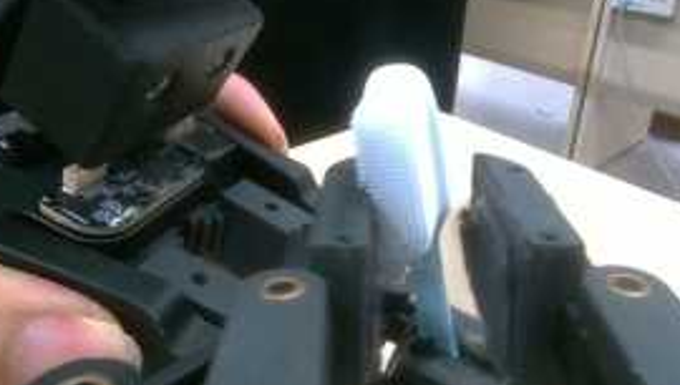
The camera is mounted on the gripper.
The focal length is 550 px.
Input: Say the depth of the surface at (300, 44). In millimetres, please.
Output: About 1256 millimetres.
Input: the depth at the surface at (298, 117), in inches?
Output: About 53.0 inches.
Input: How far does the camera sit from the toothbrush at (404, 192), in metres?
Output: About 0.076 metres.
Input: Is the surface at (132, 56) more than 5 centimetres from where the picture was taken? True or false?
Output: True.
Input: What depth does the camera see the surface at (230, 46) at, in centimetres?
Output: About 10.0 centimetres.
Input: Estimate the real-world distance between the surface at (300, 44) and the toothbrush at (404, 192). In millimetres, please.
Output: About 1233 millimetres.
